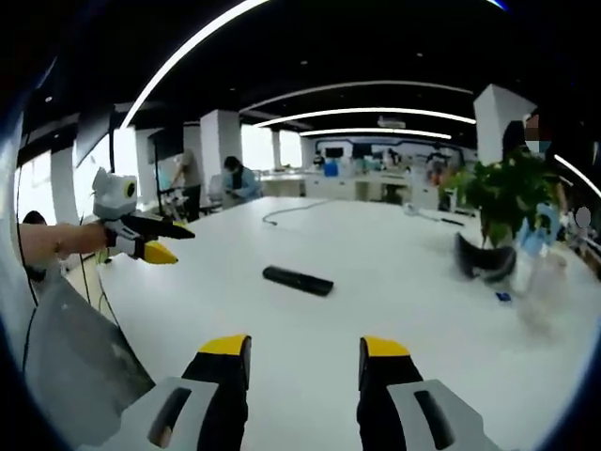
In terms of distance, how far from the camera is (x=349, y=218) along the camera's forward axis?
31.07 inches

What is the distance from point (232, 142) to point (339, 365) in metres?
4.732

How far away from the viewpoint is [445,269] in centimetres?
38.2

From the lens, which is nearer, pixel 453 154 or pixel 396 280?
pixel 396 280

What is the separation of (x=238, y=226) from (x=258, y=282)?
0.425 metres

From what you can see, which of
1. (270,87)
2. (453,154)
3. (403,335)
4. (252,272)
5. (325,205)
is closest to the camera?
(403,335)

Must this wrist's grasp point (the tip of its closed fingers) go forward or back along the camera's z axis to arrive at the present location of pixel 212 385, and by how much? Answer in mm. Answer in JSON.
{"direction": "back", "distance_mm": 72}

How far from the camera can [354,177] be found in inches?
125.85

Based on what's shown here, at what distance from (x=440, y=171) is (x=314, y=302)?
2955 mm

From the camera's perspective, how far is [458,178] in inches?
16.73

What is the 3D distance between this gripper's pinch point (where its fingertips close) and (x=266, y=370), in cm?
13.9

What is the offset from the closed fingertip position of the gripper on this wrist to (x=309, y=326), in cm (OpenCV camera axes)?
(0.1, 6.9, 14.9)

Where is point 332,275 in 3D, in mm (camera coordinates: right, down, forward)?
(65, 68, 405)

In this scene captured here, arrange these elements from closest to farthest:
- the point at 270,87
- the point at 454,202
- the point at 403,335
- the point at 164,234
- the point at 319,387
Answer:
1. the point at 319,387
2. the point at 403,335
3. the point at 164,234
4. the point at 454,202
5. the point at 270,87

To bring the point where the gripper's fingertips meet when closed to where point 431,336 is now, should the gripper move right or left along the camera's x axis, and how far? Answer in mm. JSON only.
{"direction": "right", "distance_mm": 179}

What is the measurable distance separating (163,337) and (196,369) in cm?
26.6

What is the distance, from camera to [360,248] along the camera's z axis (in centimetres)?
51.7

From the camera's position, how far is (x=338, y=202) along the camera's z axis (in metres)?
1.085

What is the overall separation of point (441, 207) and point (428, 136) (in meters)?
4.389

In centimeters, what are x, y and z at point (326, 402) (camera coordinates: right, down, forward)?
(2.7, 17.2, 16.2)

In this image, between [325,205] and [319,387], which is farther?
[325,205]

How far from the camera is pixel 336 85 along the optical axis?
2.909m

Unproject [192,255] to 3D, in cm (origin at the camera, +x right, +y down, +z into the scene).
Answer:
(-32.1, 3.7, 52.8)

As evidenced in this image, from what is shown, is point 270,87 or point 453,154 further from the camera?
point 453,154

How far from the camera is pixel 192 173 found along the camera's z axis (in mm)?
2421

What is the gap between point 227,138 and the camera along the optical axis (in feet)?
12.416

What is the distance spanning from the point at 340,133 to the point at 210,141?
4019mm
